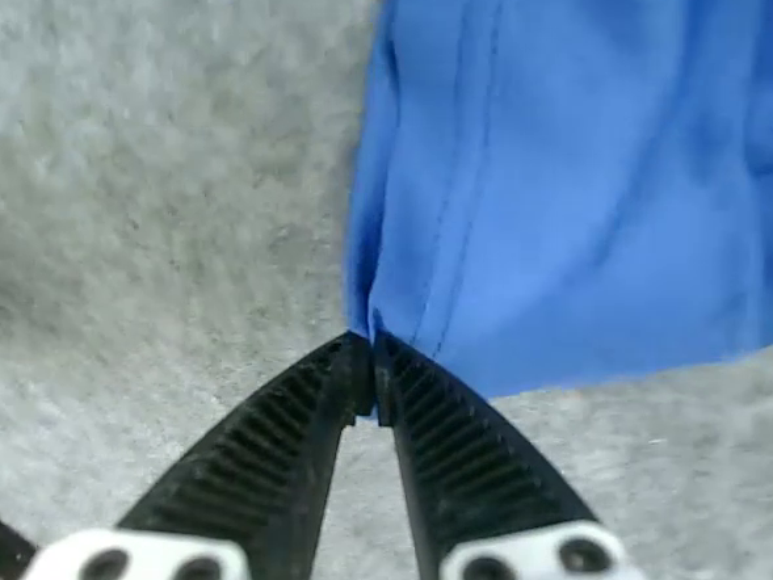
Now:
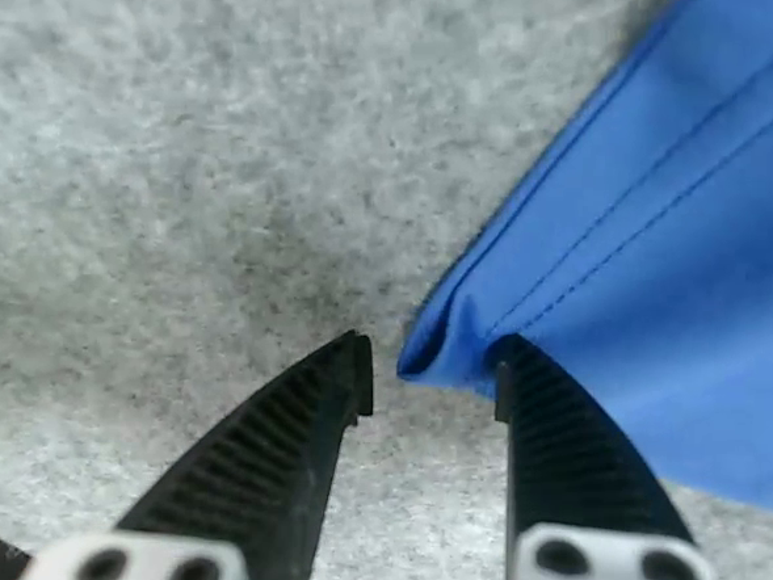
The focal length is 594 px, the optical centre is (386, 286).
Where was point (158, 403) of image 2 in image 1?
[70, 331]
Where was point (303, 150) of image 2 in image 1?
[120, 87]
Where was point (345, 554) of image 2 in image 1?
hidden
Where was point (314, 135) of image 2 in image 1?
[123, 75]
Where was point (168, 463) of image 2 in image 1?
[91, 393]
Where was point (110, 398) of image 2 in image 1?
[34, 332]
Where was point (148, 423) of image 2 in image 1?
[67, 352]
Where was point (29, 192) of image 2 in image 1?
out of view
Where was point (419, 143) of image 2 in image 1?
[192, 69]
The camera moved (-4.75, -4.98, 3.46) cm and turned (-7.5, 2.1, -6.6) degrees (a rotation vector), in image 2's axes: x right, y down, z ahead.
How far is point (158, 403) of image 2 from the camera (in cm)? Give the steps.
In image 1: (70, 331)
Lens distortion: small
Corrected for the turn = (70, 331) rotated by (7.5, -2.1, 6.6) degrees = (42, 215)
Parallax in y = 215 − 403 = -188 px
Pixels from centre = 215 − 286 = -71 px
Depth = (focal length × move down − pixels from centre × move ahead) ÷ parallax = (594 × (-4.98) − (-71) × 3.46) ÷ (-188) = (-2958.12 − (-245.66)) ÷ (-188) = -2712.46 ÷ (-188) = 14.4 cm
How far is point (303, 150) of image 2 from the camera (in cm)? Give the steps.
In image 1: (120, 87)
Lens distortion: small
Corrected for the turn = (120, 87) rotated by (7.5, -2.1, 6.6) degrees = (108, -42)
Parallax in x = 108 − 303 = -195 px
Pixels from centre = 108 − 386 = -278 px
Depth = (focal length × move right − pixels from centre × move ahead) ÷ parallax = (594 × (-4.75) − (-278) × 3.46) ÷ (-195) = (-2821.5 − (-961.88)) ÷ (-195) = -1859.62 ÷ (-195) = 9.5 cm
